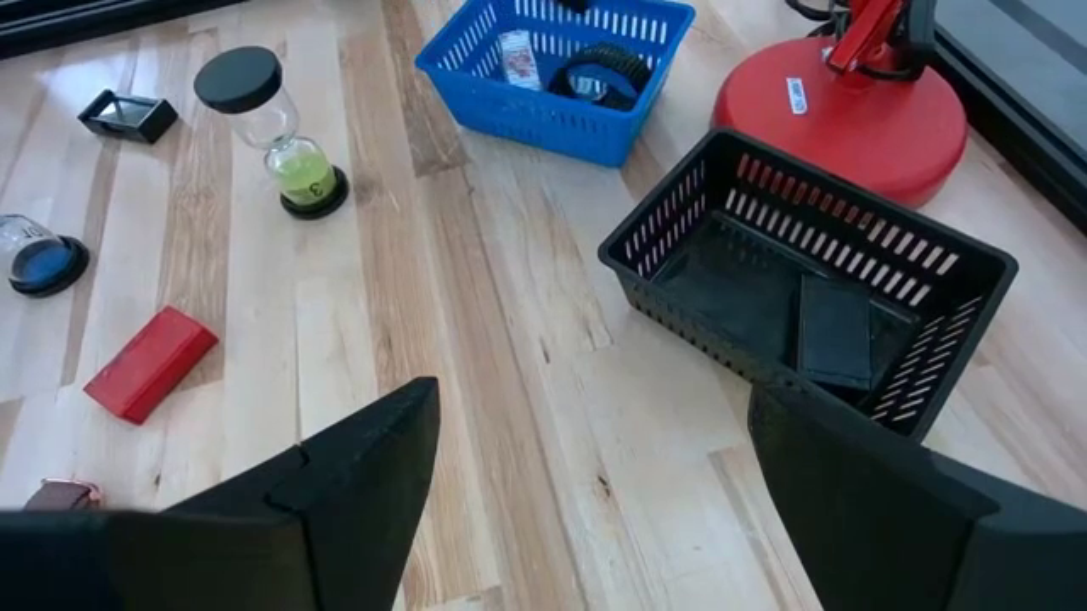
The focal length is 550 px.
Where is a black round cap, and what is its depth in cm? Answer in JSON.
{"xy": [240, 78], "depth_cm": 29.3}
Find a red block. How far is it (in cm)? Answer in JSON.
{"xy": [129, 387], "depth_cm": 29.8}
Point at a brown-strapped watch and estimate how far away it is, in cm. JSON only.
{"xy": [65, 494], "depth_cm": 26.4}
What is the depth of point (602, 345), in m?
0.303
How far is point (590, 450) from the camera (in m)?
0.274
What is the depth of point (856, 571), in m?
0.076
